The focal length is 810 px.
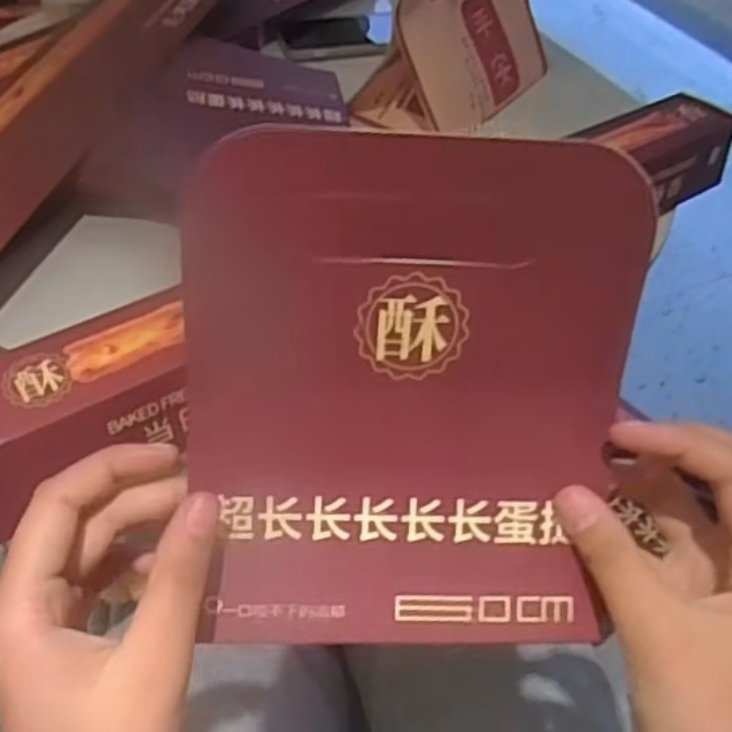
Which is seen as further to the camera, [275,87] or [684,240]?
[684,240]

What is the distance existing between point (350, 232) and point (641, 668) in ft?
0.547

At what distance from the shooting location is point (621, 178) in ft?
0.803

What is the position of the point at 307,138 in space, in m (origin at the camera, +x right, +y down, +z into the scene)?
(-0.017, -0.066, 0.237)

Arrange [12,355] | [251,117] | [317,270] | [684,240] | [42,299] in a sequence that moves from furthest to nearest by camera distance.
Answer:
[684,240] → [251,117] → [42,299] → [12,355] → [317,270]

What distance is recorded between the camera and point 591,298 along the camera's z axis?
26.4 centimetres

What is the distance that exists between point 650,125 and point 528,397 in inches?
17.52

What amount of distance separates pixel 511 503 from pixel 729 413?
55.40 inches

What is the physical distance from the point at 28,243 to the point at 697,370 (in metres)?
1.373

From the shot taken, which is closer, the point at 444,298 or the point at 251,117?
the point at 444,298

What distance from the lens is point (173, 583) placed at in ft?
0.813

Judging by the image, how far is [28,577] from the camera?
239 millimetres

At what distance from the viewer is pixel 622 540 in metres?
0.272

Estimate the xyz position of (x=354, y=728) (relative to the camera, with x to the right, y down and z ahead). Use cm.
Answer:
(-0.9, 27.4, 61.5)

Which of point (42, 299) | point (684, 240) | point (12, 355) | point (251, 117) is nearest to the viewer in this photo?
point (12, 355)

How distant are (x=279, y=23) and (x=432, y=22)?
21.5cm

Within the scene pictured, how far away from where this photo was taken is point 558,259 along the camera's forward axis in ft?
0.841

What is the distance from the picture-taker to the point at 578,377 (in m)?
0.274

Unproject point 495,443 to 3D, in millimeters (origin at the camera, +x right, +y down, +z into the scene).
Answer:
(45, 27, 280)

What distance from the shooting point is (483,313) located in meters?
0.264

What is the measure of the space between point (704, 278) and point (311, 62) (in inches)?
50.77

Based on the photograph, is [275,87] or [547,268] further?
[275,87]

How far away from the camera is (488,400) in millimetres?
276
